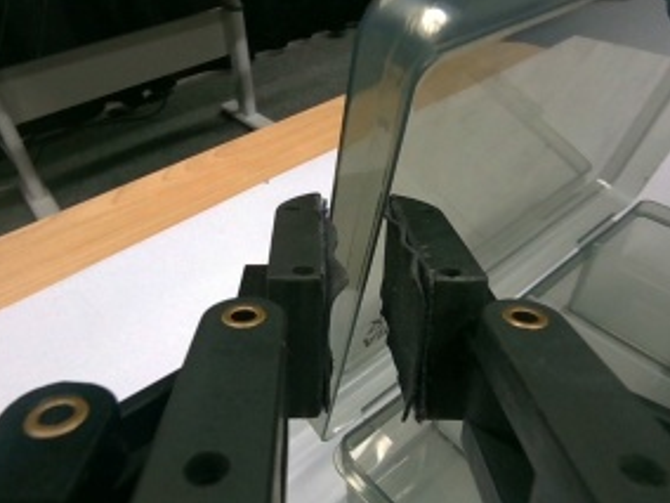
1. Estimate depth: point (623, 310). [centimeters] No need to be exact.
23 cm
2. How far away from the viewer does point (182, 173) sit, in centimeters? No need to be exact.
40 cm
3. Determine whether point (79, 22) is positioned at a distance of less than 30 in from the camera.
nope
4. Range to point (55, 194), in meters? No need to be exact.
1.54 m
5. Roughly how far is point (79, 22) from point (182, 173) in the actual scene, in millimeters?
1388 mm
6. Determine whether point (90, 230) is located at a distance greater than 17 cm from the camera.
yep
